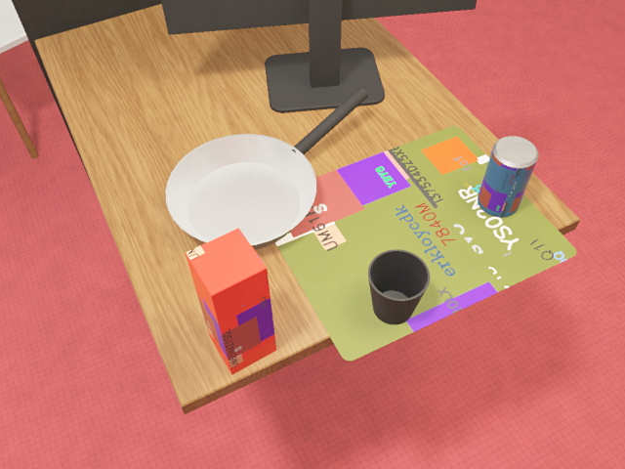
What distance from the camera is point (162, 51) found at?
1270mm

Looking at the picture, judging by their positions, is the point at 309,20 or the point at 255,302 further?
the point at 309,20

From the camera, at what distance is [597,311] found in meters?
1.835

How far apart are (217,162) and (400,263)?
0.382 metres

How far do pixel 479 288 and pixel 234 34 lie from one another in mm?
758

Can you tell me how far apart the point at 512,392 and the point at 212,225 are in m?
1.088

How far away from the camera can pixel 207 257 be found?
0.701 meters

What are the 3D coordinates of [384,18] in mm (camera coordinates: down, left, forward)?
(-969, -321, 2763)

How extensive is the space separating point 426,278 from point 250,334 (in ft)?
0.806

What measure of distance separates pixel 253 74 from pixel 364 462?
0.996 meters

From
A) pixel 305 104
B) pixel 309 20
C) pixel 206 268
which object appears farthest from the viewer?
pixel 305 104

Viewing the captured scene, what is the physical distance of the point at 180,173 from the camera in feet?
3.310

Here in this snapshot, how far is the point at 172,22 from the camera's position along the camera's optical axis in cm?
106.2

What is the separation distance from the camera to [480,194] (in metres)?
0.986

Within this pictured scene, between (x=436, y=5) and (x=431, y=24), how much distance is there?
173.4cm

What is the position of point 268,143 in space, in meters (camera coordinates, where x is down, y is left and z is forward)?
(-0.156, 0.076, 1.048)

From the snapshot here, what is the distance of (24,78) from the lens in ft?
8.302

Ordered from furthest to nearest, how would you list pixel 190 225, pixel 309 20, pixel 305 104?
pixel 305 104 → pixel 309 20 → pixel 190 225

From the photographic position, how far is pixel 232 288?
683mm

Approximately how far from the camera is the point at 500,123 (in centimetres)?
233.4

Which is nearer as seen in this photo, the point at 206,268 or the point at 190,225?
the point at 206,268

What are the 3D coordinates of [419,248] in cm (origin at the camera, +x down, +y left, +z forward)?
(2.2, -16.5, 95.5)
